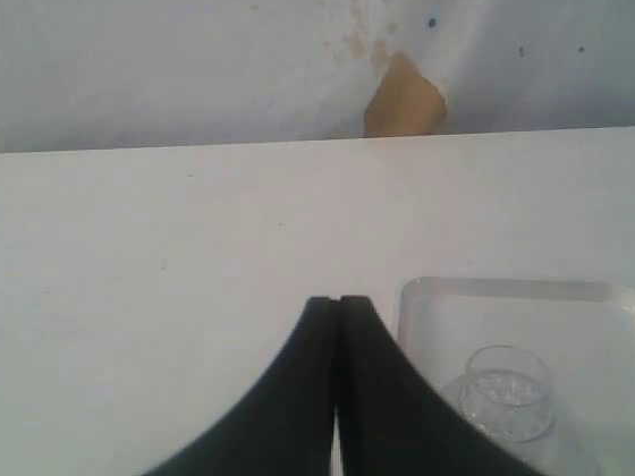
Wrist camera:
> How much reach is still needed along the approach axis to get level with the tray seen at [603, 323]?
Roughly 23.0 centimeters.
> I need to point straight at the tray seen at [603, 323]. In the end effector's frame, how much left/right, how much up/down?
You'd move 18.8 centimeters right and 15.9 centimeters down.
